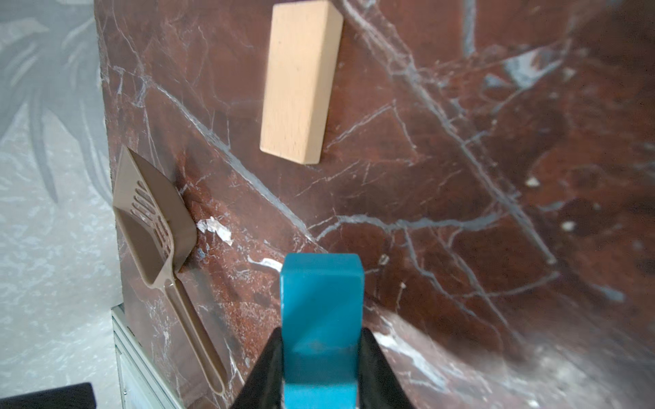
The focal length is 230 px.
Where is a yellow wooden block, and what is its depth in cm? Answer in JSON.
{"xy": [305, 26], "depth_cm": 9.3}
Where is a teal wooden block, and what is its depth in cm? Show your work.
Pixel: (321, 280)
Edge pixels: (281, 331), (360, 331)
Apparent size = 360 - 281 = 79 px
Actual size ≈ 2.9 cm
Distance = focal length * actual size / apparent size = 230 * 2.9 / 79 = 8.4 cm
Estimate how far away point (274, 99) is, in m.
0.11
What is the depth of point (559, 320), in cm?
7.5
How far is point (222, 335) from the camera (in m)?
0.20
